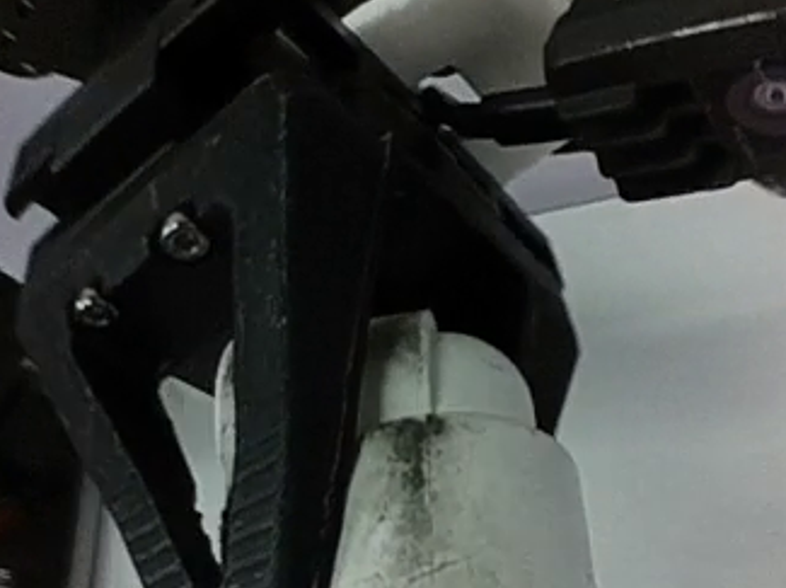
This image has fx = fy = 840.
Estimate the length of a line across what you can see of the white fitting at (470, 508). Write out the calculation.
Actual size ≈ 2.7 cm
Edges: (346, 515), (581, 502)
Size in the image = sqrt((581 - 346)^2 + (515 - 502)^2) = 235 px
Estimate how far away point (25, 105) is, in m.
0.50
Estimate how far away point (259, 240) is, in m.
0.10
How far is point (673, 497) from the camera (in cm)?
41.2
